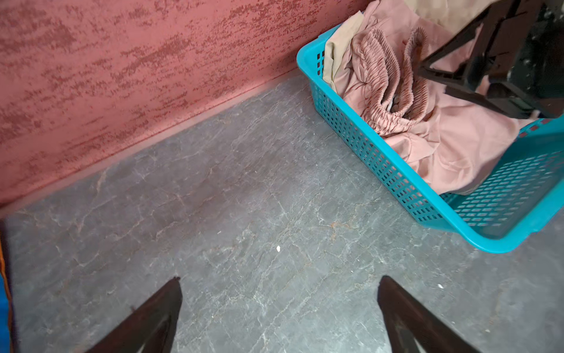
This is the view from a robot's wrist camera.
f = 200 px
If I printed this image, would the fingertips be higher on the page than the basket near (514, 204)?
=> No.
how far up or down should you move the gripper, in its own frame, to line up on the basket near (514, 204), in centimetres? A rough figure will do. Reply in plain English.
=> Shift 5 centimetres down.
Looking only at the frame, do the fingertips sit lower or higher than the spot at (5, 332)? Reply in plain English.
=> The fingertips are higher in the frame.
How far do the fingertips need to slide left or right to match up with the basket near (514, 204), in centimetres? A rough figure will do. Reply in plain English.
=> I'd say 29 centimetres to the right.
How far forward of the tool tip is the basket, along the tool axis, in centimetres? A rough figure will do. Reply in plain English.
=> Roughly 13 centimetres.
